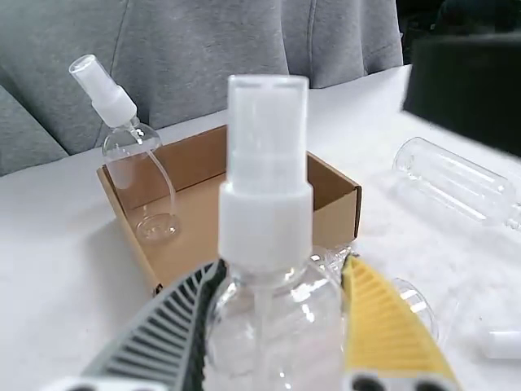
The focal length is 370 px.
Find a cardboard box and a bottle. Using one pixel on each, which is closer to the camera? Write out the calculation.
Cardboard box: pixel (194, 160), depth: about 39.3 cm
Bottle: pixel (473, 191), depth: about 31.0 cm
Compare the depths: 31.0 < 39.3
Answer: bottle
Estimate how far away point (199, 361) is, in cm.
9.0
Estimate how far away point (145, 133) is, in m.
0.287
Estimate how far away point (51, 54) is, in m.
0.410
